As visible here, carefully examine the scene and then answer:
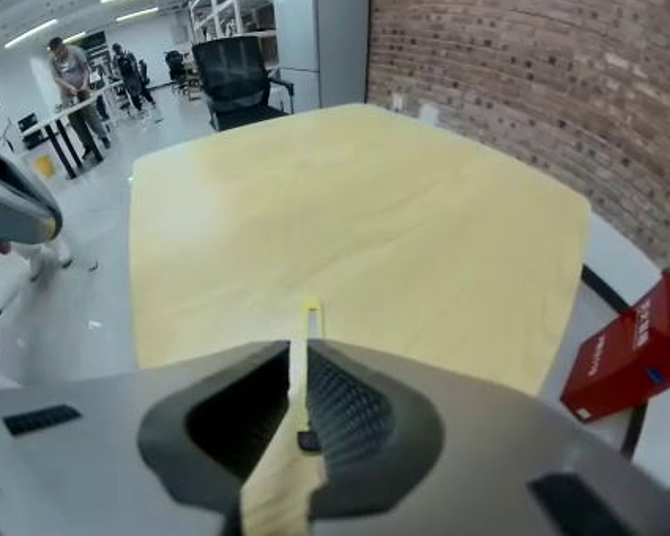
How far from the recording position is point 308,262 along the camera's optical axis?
0.652 ft

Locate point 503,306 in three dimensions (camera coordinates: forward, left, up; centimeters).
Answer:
(17.8, -13.5, -3.5)

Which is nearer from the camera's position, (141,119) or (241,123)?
(241,123)

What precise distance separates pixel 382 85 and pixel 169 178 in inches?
74.67

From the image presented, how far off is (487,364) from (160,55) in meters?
6.63

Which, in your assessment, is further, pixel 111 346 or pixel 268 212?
pixel 111 346

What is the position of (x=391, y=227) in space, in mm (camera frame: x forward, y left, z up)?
(231, -56, 38)

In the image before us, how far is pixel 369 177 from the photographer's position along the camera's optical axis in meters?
0.29

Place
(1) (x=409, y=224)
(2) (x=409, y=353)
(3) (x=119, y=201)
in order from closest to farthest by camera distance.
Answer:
(2) (x=409, y=353)
(1) (x=409, y=224)
(3) (x=119, y=201)

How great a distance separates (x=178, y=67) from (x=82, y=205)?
4412mm

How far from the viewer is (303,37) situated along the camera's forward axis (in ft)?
3.65

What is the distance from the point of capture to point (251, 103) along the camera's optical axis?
1.31 meters

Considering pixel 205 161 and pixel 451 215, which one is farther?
pixel 205 161

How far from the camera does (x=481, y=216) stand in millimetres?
251

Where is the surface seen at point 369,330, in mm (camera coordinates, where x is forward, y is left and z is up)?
(164, -24, -42)

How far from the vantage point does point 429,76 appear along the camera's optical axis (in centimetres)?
122.3

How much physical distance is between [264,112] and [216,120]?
0.35 m

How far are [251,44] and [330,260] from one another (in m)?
1.76

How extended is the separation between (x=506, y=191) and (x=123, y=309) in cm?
134.7

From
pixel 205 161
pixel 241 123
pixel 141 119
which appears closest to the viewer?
pixel 205 161

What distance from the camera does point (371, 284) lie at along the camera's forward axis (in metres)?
0.19

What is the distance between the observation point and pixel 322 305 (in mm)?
174

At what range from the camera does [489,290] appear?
0.616 ft
